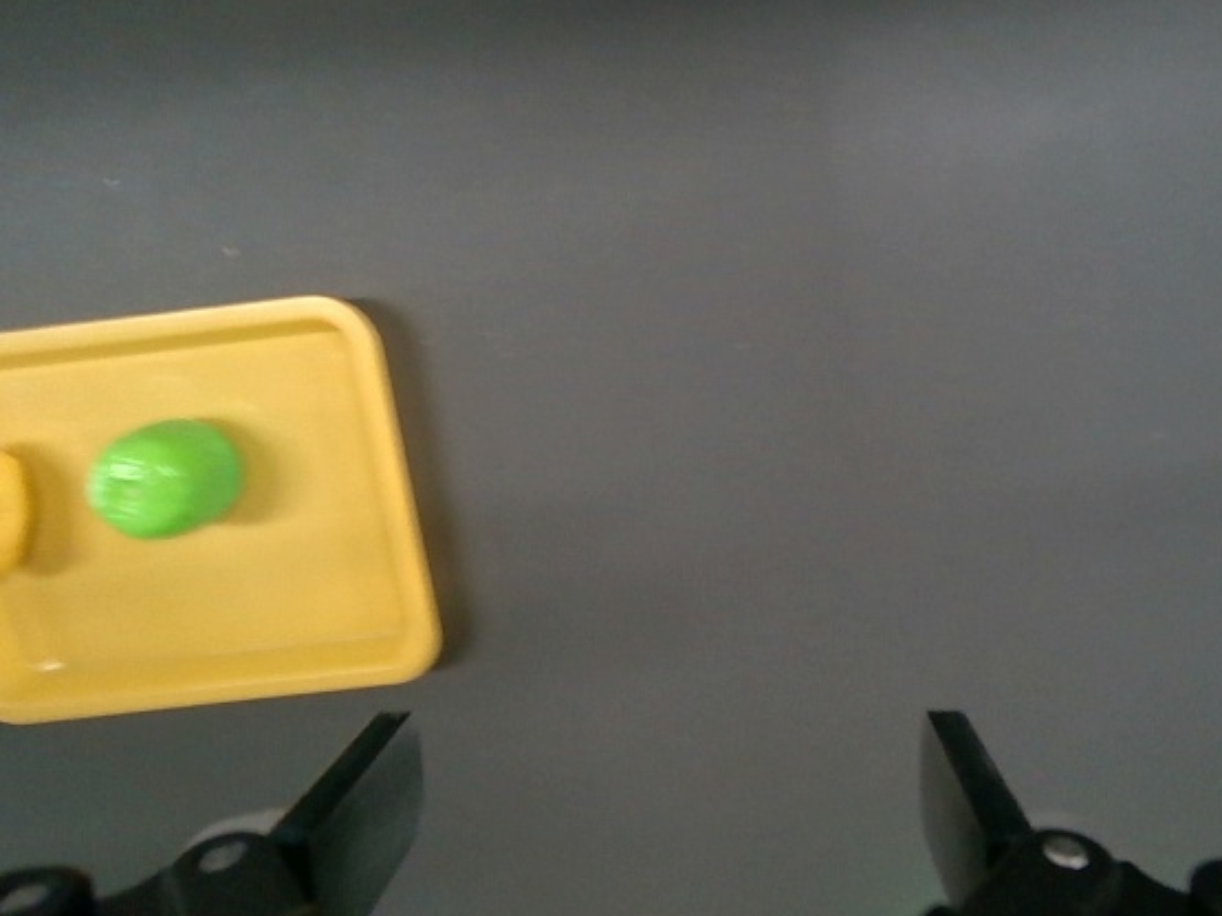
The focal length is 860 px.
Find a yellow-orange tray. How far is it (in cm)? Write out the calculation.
Location: (300, 593)
Edges: (181, 312), (222, 698)
Size in the image = √((222 - 181)² + (698 - 312)²) = 388 px
Physical size ≈ 26.1 cm
Distance from the camera = focal length × physical size / size in the image = 860 × 26.1 / 388 = 57.9 cm
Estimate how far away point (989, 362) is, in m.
0.564
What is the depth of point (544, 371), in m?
0.560
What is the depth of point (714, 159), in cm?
53.2
